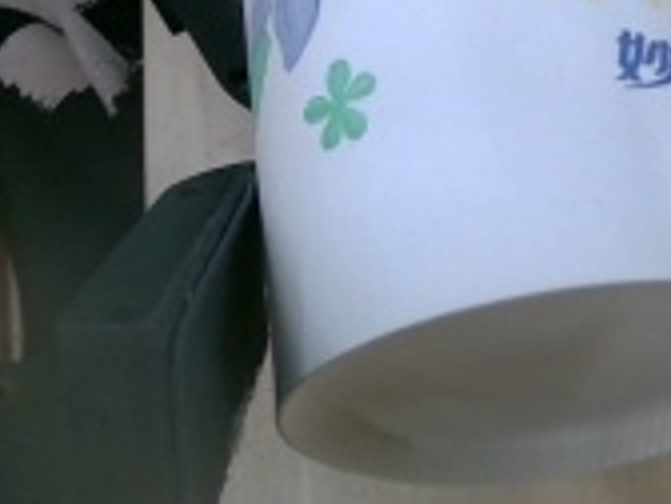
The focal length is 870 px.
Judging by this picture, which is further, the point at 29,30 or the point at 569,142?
the point at 29,30

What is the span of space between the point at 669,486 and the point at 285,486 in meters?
0.069

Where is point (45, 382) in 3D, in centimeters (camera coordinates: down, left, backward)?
(0.9, 2.1, -6.8)

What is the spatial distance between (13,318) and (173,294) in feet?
0.783

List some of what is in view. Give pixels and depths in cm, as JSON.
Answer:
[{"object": "cup", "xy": [505, 70], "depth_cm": 6.2}]

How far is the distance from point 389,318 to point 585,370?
0.066 ft

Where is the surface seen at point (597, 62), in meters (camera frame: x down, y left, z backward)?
(-0.014, -0.020, -0.063)

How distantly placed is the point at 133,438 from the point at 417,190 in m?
0.027

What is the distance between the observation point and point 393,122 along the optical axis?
64 millimetres

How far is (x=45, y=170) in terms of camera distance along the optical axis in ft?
1.007

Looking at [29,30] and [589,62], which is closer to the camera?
[589,62]

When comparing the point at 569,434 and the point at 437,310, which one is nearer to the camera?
the point at 437,310

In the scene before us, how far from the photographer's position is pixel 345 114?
0.220 ft

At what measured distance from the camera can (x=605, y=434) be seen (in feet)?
0.273

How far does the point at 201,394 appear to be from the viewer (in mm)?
71

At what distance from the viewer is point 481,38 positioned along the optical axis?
0.208 feet

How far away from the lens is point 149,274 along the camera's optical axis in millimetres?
72

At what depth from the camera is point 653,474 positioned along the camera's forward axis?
0.146 metres
